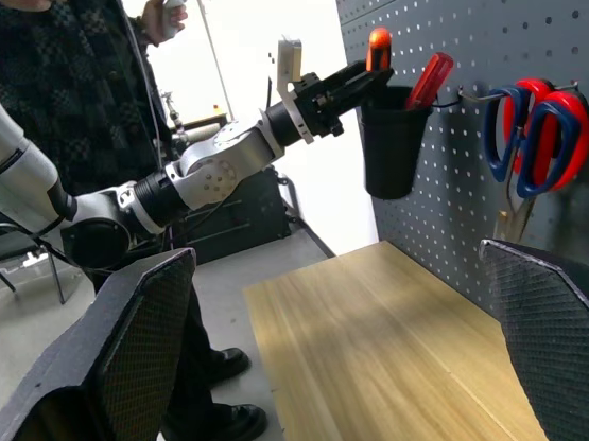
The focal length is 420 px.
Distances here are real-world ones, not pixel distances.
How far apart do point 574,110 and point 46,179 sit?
437mm

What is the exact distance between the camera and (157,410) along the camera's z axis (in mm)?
76

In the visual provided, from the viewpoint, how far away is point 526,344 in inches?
3.25

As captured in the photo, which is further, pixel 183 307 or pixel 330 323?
pixel 330 323

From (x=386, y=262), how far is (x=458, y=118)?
0.316 meters

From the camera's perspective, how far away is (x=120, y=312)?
0.222 feet

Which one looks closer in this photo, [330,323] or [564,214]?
[564,214]

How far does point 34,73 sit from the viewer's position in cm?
79.2

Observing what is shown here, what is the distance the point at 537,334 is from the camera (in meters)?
0.079

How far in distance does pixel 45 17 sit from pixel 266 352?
2.397 ft

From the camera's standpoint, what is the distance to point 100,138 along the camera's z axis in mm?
845

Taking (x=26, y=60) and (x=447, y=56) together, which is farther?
(x=26, y=60)

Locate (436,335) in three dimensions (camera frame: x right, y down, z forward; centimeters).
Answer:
(17.6, 14.3, 51.2)

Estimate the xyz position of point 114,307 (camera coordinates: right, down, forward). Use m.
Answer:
(-0.030, 0.014, 0.069)

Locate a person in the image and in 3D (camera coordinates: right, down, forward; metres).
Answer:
[73, 95], at (-0.427, -0.241, 0.820)

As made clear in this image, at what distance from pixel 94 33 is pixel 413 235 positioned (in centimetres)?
72.4

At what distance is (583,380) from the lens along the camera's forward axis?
0.066 meters

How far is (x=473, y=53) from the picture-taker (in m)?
0.423
